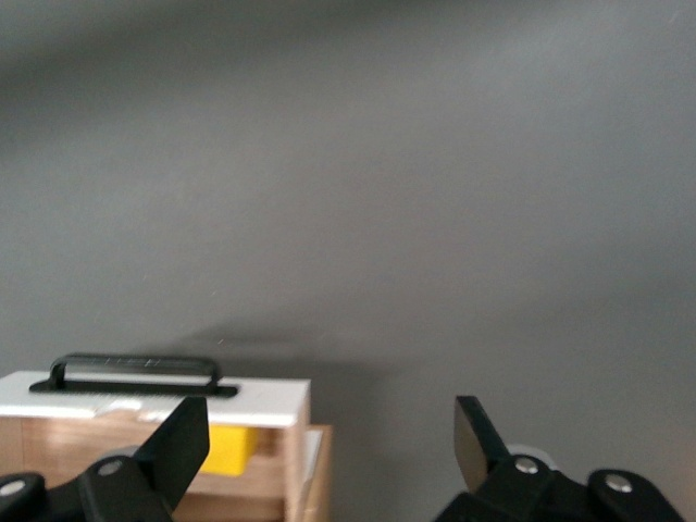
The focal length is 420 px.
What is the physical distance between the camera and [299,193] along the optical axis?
0.518 meters

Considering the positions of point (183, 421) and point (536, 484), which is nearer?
point (536, 484)

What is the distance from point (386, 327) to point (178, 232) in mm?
290

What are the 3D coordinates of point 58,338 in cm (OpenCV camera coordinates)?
(-38.8, 10.1, 55.3)

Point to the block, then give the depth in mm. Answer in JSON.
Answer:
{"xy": [228, 448], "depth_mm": 408}

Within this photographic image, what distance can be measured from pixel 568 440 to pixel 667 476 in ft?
0.465

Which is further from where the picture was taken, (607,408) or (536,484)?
(607,408)

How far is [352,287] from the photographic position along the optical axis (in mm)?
533

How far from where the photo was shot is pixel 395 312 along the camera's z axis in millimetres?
536

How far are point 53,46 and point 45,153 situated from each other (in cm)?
12.9

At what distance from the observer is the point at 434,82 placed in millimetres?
497

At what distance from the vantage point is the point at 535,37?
0.486 metres

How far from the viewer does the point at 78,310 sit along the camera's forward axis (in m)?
0.547

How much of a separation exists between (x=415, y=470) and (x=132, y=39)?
0.652 meters

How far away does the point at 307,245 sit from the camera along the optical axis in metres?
0.527

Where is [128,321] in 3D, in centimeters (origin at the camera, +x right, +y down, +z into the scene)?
(-29.0, 7.7, 54.7)

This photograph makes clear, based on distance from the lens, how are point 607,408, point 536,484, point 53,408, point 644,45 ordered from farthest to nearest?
1. point 607,408
2. point 644,45
3. point 53,408
4. point 536,484

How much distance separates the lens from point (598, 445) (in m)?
0.553
